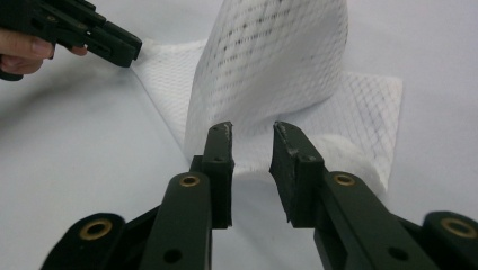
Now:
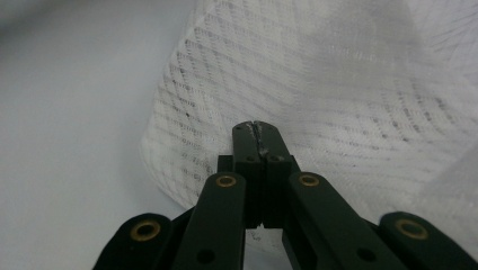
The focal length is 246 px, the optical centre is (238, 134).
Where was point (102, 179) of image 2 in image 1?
[54, 207]
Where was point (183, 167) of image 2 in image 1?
[107, 181]
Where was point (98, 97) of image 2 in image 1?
[47, 158]
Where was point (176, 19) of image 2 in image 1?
[96, 99]
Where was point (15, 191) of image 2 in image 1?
out of view
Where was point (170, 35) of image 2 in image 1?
[93, 109]
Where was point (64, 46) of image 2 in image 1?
[17, 133]
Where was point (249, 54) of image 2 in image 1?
[142, 108]
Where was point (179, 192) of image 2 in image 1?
[106, 196]
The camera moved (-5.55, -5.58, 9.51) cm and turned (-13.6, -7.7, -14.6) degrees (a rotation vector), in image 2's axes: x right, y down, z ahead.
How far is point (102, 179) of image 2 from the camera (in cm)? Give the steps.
Match in image 1: (54, 207)
Lens distortion: small
Without the rotation = (54, 207) rotated by (13.6, 7.7, 14.6) degrees = (100, 104)
Disparity in y = 104 - 179 = -75 px
Pixels from centre = 104 - 134 = -30 px
Depth = (focal length * move down - pixels from centre * move ahead) / disparity = (246 * (-5.58) - (-30) * 9.51) / (-75) = (-1372.68 - (-285.3)) / (-75) = -1087.38 / (-75) = 14.5 cm
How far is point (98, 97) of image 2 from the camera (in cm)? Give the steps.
Match in image 1: (47, 158)
Lens distortion: small
Without the rotation = (47, 158) rotated by (13.6, 7.7, 14.6) degrees = (98, 58)
Disparity in y = 58 - 97 = -39 px
Pixels from centre = 58 - 134 = -76 px
Depth = (focal length * move down - pixels from centre * move ahead) / disparity = (246 * (-5.58) - (-76) * 9.51) / (-39) = (-1372.68 - (-722.76)) / (-39) = -649.92 / (-39) = 16.7 cm
